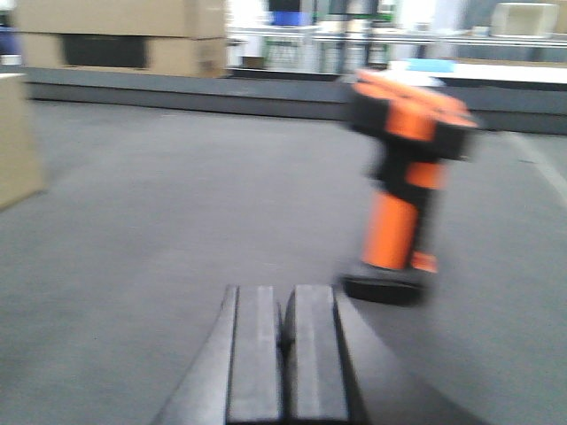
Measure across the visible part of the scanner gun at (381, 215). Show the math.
True size ≈ 17.8 cm
Edges: (357, 298), (420, 87)
Size in pixels = √((420 - 357)² + (298 - 87)²) = 220 px
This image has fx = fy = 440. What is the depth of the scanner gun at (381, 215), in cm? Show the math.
Depth = focal length × true size / size in pixels = 440 × 17.8 / 220 = 35.6 cm
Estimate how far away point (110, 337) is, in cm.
33.0
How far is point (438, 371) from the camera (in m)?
0.30
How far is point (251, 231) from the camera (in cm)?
48.9
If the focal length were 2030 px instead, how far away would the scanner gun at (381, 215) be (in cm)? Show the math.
Depth = focal length × true size / size in pixels = 2030 × 17.8 / 220 = 164.2 cm
